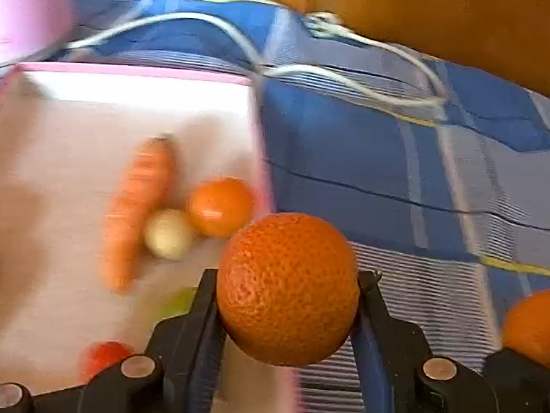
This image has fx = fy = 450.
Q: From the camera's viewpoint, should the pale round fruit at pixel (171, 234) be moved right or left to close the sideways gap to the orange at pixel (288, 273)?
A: right
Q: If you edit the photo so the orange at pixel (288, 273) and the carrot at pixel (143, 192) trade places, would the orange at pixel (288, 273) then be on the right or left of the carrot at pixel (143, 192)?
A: left
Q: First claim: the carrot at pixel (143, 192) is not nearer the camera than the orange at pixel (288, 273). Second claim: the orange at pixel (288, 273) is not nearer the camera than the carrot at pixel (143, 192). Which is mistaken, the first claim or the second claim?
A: the second claim
